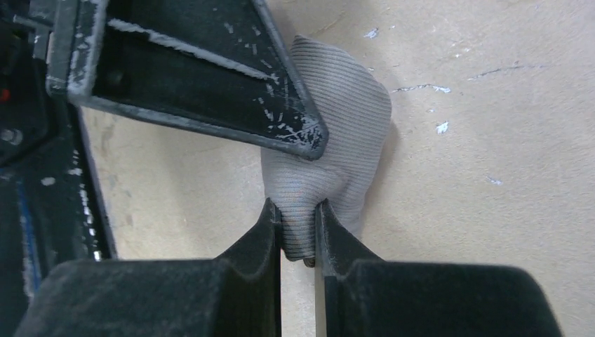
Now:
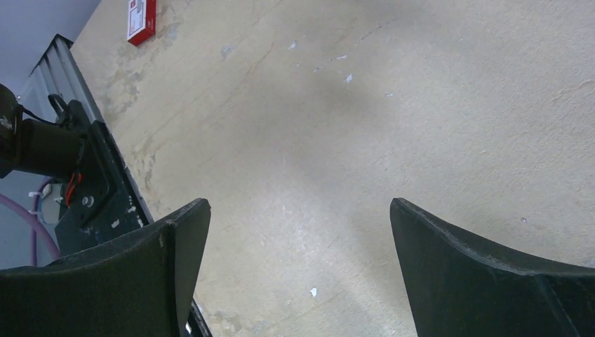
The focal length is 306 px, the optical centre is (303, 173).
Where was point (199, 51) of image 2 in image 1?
out of view
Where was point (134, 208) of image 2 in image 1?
[79, 171]
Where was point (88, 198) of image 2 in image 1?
[13, 132]
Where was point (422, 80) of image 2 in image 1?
[551, 181]
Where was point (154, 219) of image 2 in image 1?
[105, 197]
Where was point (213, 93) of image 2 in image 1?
hidden
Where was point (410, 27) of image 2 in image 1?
[562, 89]
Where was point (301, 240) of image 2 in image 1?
[303, 323]
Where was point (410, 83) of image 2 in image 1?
[531, 178]
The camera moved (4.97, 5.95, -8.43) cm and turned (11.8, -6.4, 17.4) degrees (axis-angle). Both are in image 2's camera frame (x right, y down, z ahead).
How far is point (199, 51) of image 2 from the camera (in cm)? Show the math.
Same point in image 1: out of view, so can't triangulate
Estimated depth ≈ 34.3 cm
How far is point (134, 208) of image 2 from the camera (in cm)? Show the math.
Same point in image 1: (79, 171)
Lens distortion: small
With the camera's turn undone = (79, 171) rotated by (-11.8, 6.4, -17.4) degrees = (138, 293)
Parallax in y = 293 - 208 = 85 px
Pixels from centre = 293 - 173 = 120 px
Depth = (focal length · move down - pixels from centre · move ahead) / parallax = (306 · 5.95 - 120 · (-8.43)) / 85 = (1820.7 - (-1011.6)) / 85 = 2832.3 / 85 = 33.3 cm
